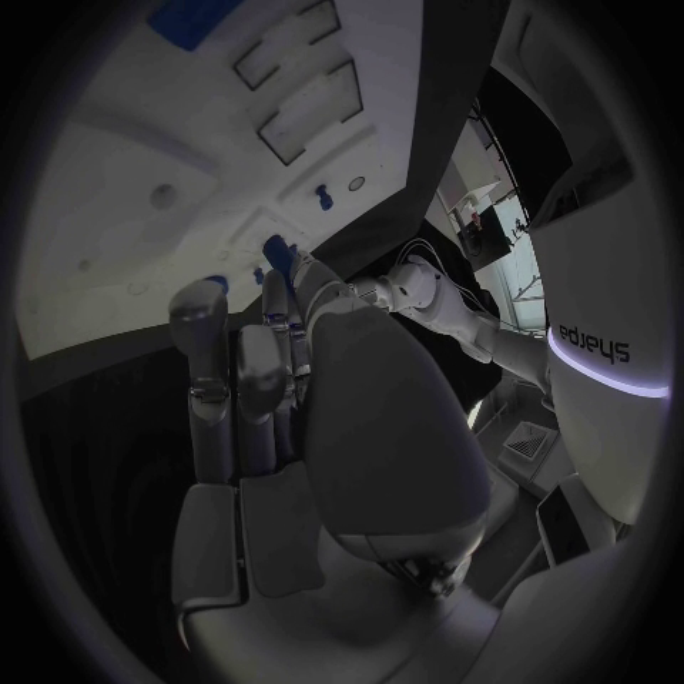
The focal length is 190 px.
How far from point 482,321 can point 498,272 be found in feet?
10.440

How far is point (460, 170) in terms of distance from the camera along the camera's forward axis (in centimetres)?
105.9

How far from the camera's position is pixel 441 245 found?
125.4 cm

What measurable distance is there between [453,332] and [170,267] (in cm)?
55.5

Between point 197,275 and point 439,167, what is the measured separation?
39.7cm

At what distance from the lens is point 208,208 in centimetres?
12.5

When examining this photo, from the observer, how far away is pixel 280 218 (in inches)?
7.76

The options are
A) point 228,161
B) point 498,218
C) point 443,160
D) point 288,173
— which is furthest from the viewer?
point 498,218

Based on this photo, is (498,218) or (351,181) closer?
(351,181)

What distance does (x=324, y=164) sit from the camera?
15.2 cm

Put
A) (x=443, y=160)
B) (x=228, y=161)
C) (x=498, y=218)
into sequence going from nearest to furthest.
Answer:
(x=228, y=161) < (x=443, y=160) < (x=498, y=218)

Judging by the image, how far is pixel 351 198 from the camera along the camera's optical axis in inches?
9.19

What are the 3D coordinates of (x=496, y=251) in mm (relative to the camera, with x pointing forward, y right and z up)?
(1193, 1324, 590)

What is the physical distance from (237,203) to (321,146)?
3.31 inches

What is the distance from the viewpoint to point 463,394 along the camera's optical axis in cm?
137.9

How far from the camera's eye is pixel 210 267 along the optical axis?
19.5cm

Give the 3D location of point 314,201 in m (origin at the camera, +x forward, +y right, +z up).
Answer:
(0.200, -0.026, 0.130)

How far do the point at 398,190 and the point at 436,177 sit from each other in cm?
10.1

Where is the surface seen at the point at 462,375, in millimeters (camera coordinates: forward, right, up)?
(1358, 1025, -230)

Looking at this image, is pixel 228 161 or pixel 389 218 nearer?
pixel 228 161

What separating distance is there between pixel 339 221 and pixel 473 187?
60.31 inches

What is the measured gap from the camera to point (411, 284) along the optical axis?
327 millimetres

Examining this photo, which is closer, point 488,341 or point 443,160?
point 443,160
